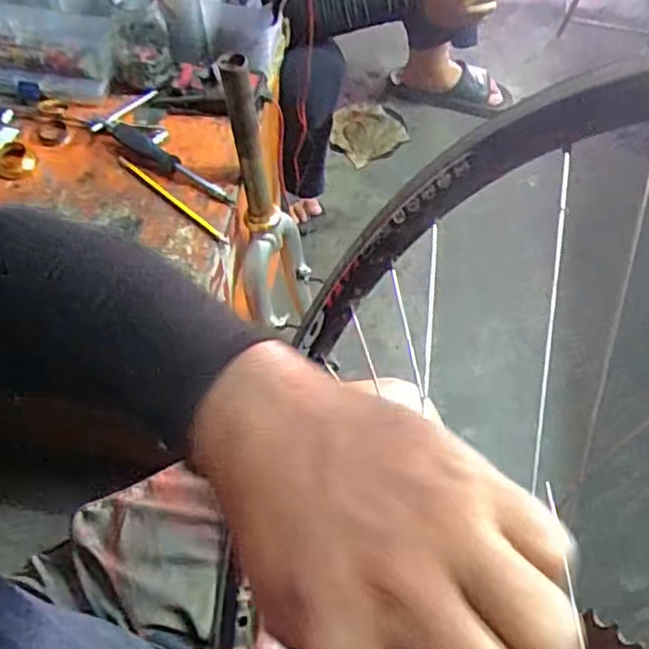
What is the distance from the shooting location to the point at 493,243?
3.881 feet

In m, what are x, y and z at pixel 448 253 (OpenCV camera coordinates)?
(0.222, -0.128, 1.222)

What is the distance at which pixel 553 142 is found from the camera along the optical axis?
0.311 m

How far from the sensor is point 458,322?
4.259 ft

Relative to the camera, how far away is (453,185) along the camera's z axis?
0.362 m

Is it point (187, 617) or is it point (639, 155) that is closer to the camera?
point (187, 617)

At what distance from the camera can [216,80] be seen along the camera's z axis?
31.65 inches

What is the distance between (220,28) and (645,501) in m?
0.989

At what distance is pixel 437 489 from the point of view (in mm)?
214

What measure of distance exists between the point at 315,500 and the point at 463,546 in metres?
0.049

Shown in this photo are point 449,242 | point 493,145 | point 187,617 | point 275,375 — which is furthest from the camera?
point 449,242

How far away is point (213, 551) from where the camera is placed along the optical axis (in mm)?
508

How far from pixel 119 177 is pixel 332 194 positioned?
2.300 feet

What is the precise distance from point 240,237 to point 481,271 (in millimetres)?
553

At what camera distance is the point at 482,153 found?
338mm

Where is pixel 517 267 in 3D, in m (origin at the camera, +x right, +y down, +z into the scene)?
(0.341, -0.100, 1.203)

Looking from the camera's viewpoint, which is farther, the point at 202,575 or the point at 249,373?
the point at 202,575

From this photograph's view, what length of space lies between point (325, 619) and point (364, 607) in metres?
0.012

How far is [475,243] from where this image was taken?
1.191 metres

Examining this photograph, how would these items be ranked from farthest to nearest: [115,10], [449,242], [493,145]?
[449,242] > [115,10] > [493,145]

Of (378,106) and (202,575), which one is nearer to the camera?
(202,575)

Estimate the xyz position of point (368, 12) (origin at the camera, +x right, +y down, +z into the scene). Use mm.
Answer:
(63, -450, 984)

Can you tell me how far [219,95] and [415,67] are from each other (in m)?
0.865
